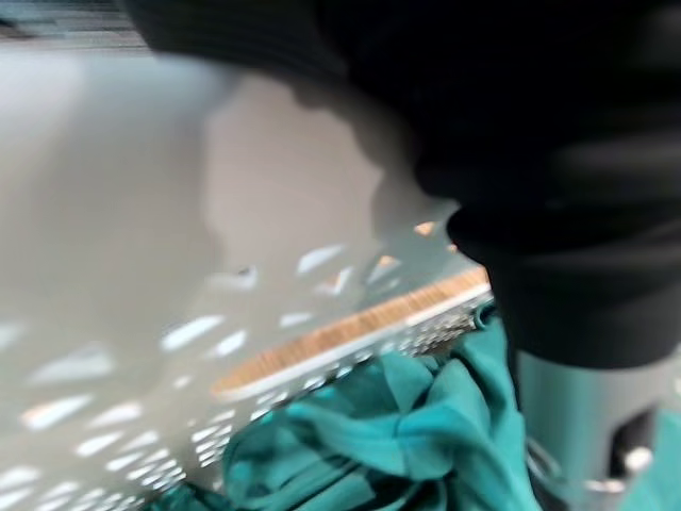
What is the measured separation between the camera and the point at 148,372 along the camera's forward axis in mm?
74

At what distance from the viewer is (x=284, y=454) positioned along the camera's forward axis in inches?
5.47

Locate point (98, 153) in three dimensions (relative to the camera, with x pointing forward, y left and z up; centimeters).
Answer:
(4.0, 3.0, 1.5)

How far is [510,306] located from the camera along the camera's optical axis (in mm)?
66

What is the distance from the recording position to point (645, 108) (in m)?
0.04

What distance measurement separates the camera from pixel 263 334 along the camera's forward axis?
8.9 centimetres

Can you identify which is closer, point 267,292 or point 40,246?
point 40,246

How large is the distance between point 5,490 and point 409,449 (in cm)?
12.4

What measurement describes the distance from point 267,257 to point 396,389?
107 millimetres

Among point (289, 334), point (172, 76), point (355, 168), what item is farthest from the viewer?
point (289, 334)

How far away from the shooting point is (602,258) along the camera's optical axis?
0.05m

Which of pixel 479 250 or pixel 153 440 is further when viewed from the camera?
pixel 153 440

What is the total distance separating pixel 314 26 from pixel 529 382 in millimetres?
77

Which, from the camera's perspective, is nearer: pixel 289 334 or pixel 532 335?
pixel 532 335

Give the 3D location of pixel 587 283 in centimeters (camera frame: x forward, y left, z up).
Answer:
(5.2, -3.8, -0.1)

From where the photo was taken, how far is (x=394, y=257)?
9.0 cm

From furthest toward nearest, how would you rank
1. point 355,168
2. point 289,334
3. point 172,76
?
point 289,334 → point 355,168 → point 172,76

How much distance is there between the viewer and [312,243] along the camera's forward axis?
70mm

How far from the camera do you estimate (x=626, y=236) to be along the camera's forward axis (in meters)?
0.05

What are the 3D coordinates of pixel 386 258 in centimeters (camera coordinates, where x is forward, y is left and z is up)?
(8.8, -1.0, 0.5)

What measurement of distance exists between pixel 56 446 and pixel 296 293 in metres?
0.07
